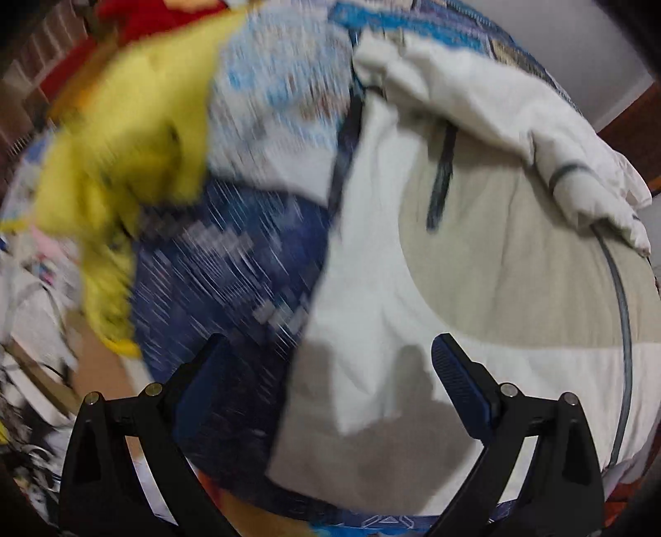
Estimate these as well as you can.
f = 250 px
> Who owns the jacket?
The photo can't show who owns it.
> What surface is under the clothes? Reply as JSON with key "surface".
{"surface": "blue patterned fabric"}
> Is the camera closer to the dark zip at x=442, y=177 than to the white garment at x=413, y=310? Yes or no?
No
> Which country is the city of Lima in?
Lima is in Peru.
> Need depth of point x=350, y=405 from the camera.
13.0 centimeters
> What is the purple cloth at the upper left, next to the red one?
That cloth is yellow, not purple.
